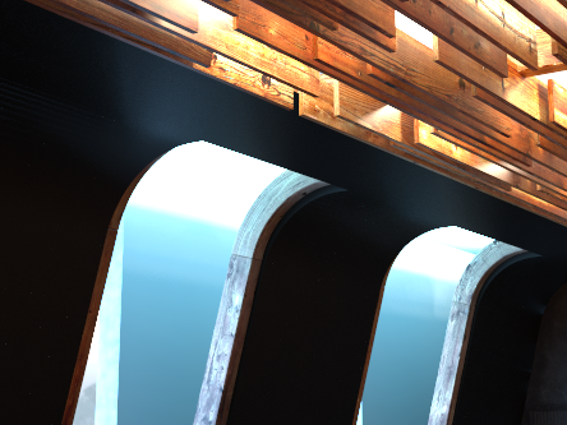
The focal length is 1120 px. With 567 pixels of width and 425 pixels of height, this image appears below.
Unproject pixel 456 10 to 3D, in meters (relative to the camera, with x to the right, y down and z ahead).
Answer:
(0.59, -0.68, 3.75)

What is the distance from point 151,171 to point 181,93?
11.0 feet

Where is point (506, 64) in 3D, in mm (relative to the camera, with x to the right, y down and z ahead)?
(892, -593, 4423)

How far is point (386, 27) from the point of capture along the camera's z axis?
12.8ft

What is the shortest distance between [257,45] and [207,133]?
1.43m

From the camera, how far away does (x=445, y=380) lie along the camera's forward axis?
9984mm

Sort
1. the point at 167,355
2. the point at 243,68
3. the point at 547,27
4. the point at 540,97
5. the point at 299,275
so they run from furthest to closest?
the point at 167,355 → the point at 299,275 → the point at 540,97 → the point at 243,68 → the point at 547,27

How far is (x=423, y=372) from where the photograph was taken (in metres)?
11.6

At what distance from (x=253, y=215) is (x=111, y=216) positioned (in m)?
1.40

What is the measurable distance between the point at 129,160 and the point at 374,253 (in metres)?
2.86

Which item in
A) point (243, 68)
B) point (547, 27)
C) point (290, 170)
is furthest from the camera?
point (290, 170)

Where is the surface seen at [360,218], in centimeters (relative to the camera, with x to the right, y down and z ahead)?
(54, 4, 778)

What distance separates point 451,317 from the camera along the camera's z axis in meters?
10.0

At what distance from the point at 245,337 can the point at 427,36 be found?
8.25ft

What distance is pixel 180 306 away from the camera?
8.50 m

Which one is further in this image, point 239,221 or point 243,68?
point 239,221

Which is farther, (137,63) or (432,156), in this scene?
(432,156)

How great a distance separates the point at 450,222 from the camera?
8.18 m

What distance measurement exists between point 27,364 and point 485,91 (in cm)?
278

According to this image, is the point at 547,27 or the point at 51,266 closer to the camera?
the point at 547,27

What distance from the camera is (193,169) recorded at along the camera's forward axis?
878 centimetres

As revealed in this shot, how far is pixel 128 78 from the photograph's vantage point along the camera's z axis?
15.9 ft

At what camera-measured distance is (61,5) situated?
369cm
